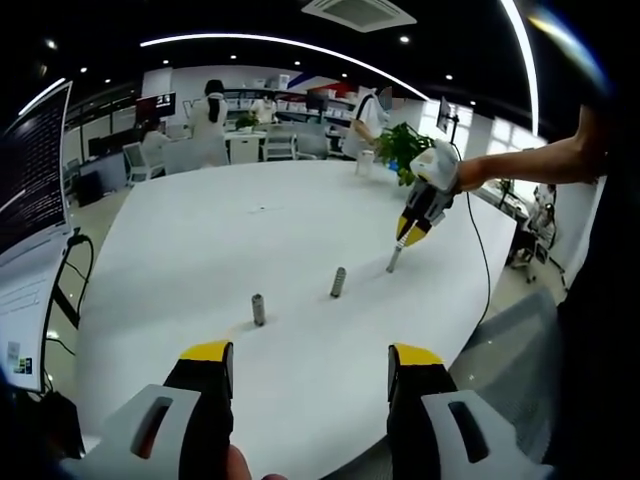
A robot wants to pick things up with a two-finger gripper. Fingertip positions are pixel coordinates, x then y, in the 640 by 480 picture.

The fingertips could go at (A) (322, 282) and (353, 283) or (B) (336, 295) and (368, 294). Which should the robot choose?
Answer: A

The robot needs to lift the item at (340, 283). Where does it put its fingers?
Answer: [[322, 283], [353, 284]]

